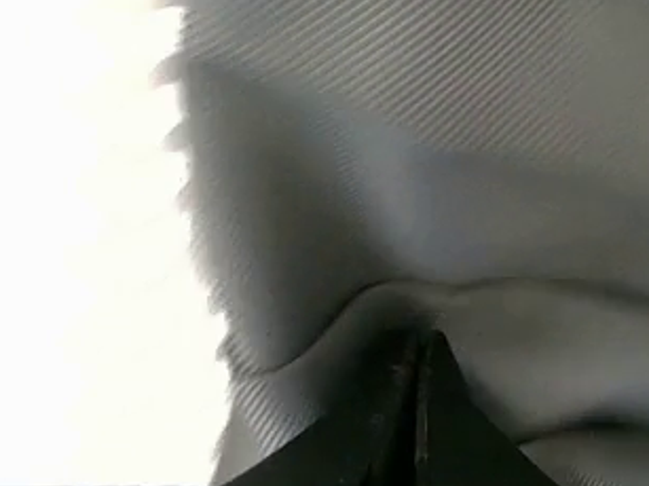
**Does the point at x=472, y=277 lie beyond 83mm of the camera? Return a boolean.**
true

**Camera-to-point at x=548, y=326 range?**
146mm

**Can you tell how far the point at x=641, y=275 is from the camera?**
144mm

